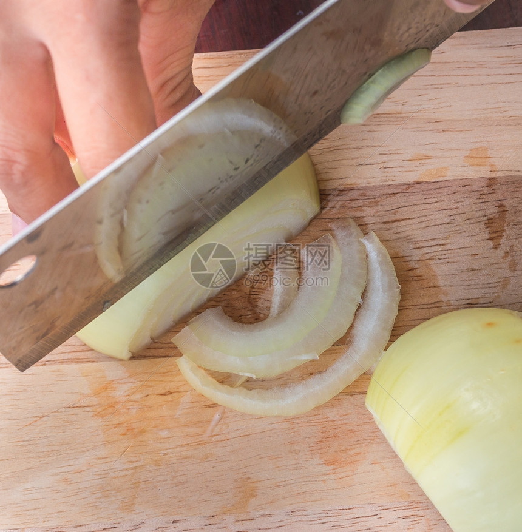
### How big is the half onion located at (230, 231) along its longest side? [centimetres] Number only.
8.0

